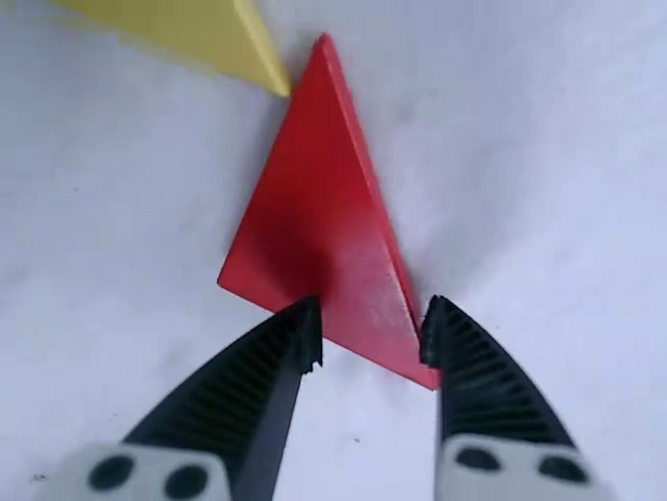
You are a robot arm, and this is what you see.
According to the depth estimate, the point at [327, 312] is 13.1 cm from the camera.
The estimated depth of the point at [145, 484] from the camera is 7.2 cm.
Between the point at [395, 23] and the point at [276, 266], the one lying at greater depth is the point at [276, 266].
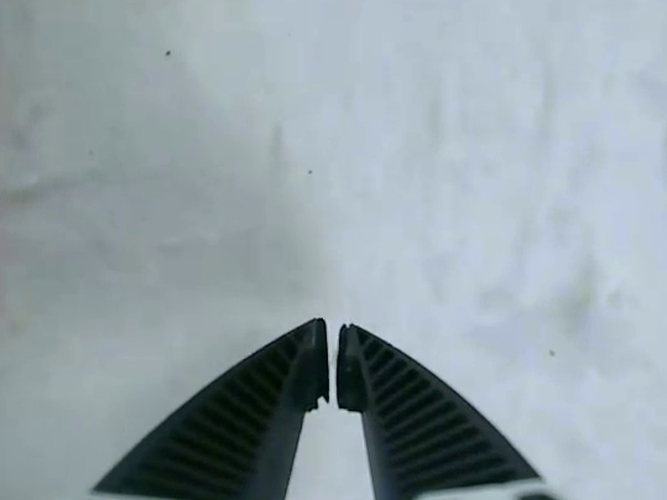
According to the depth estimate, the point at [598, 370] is 14.2 cm from the camera.
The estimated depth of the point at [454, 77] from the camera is 13.0 cm.
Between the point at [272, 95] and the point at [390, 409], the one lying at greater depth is the point at [272, 95].
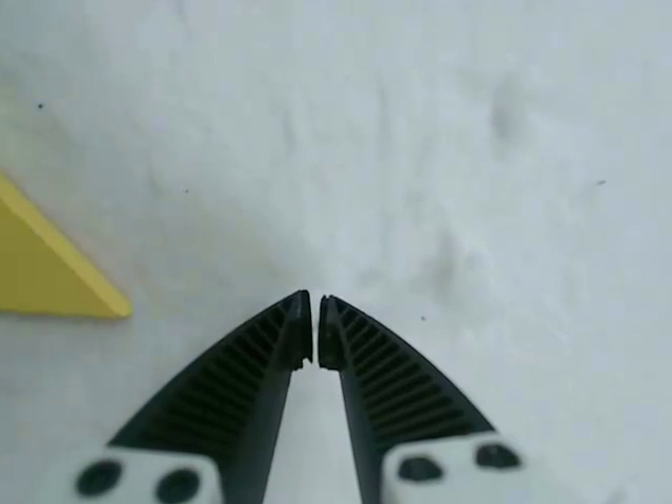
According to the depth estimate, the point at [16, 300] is 13.1 cm from the camera.
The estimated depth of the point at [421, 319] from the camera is 13.8 cm.
